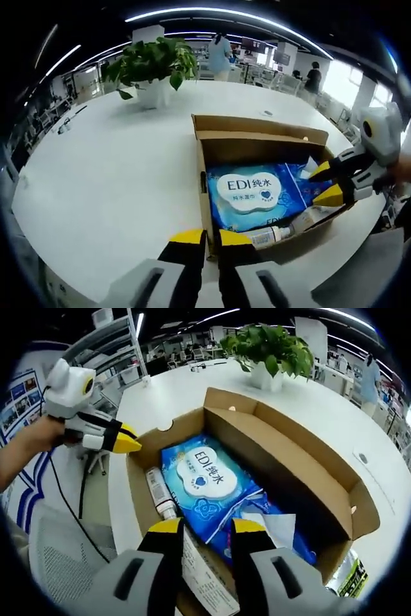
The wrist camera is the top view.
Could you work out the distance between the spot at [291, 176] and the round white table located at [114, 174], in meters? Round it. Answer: Around 0.36 meters.
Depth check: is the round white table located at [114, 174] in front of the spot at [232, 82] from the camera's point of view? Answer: Yep.
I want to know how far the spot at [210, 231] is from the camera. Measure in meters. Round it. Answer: Around 0.11 meters.
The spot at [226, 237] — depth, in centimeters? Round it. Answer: Around 9 centimeters.
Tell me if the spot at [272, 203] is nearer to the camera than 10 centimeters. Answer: Nope.
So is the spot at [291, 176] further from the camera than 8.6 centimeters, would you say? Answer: Yep.
